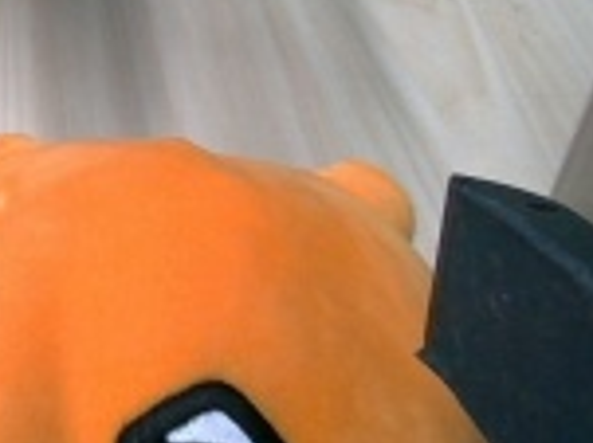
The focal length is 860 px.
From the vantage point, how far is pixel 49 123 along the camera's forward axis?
0.296 meters

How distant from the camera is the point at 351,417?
0.478 feet

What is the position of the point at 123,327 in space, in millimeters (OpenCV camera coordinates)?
(-28, 17, 138)

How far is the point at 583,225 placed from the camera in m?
0.096

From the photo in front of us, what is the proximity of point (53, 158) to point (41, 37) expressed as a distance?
6.22 inches

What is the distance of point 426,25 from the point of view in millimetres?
346

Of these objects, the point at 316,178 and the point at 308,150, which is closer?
the point at 316,178

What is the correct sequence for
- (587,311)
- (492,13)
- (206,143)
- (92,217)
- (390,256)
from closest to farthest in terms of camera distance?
1. (587,311)
2. (92,217)
3. (390,256)
4. (206,143)
5. (492,13)

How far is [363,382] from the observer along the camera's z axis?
5.95 inches

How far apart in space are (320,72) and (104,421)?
218 millimetres

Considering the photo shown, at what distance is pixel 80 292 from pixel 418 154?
186mm

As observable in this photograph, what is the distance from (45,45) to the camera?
317 mm

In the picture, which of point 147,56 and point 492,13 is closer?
point 147,56

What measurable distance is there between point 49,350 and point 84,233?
0.026m

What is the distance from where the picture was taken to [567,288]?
0.086 metres

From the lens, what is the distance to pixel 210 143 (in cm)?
30.0

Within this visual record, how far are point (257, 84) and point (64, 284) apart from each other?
18.7 centimetres

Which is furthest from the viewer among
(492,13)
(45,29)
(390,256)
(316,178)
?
(492,13)

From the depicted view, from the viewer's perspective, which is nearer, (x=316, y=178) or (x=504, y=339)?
(x=504, y=339)

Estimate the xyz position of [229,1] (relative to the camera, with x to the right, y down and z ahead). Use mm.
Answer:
(-27, -88, 343)

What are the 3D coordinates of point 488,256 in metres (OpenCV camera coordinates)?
(0.019, 0.004, 0.097)

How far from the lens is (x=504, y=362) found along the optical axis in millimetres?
95
